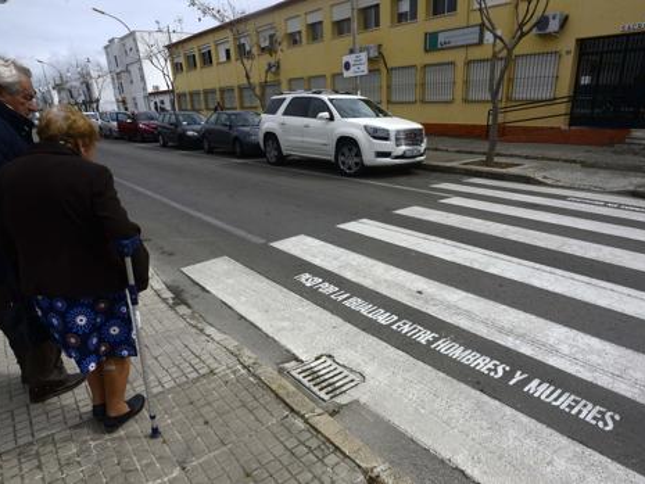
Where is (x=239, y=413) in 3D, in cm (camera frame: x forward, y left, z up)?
(274, 51, -106)

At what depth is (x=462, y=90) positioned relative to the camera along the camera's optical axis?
55.3 feet

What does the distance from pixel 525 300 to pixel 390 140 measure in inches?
269

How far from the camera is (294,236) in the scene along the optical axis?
6.39 meters

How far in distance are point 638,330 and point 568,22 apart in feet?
44.6

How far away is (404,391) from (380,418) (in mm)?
294

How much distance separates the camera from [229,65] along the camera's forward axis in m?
33.4

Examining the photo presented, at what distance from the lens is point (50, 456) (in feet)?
8.29

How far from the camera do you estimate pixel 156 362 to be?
3.35 metres

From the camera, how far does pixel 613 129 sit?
1263cm

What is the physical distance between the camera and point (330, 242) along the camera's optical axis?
6.02 m

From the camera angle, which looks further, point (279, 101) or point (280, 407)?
point (279, 101)

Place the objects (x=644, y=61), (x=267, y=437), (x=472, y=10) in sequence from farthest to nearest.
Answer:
(x=472, y=10) → (x=644, y=61) → (x=267, y=437)

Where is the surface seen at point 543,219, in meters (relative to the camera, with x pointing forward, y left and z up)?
(6.53, -3.43, 0.35)

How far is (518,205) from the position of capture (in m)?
7.41

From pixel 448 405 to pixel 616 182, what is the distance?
8289 mm

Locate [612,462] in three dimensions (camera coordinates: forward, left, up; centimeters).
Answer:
(227, -158, -121)

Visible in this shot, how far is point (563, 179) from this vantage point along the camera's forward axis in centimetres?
921

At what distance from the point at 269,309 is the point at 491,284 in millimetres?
2278

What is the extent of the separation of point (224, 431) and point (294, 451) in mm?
454

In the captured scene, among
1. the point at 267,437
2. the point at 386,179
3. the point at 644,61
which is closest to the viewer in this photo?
the point at 267,437

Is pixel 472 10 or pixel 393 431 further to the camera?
pixel 472 10

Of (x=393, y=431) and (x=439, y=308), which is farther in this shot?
(x=439, y=308)
